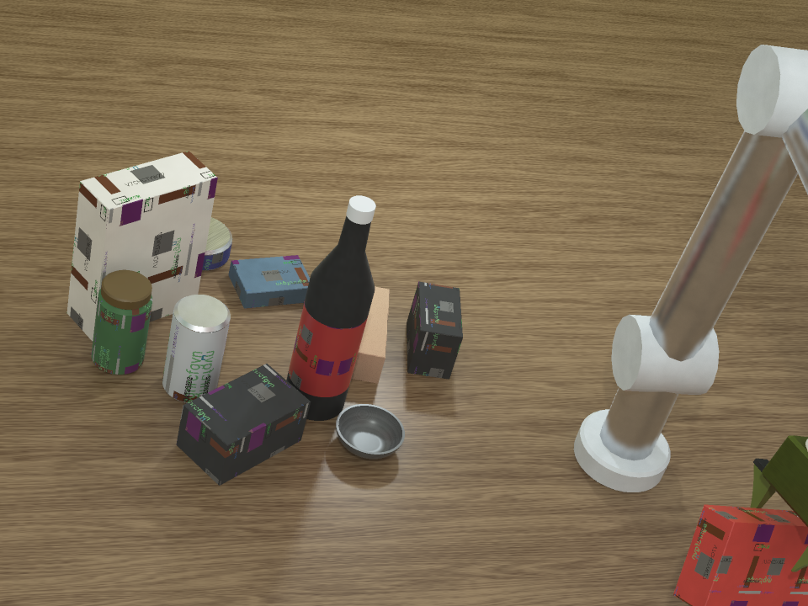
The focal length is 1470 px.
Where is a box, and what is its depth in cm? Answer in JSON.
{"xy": [242, 423], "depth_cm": 165.2}
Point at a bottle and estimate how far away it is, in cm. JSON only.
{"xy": [334, 317], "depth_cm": 167.4}
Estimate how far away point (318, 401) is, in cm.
175.7
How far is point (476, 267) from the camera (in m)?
2.09
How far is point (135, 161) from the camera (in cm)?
210.2
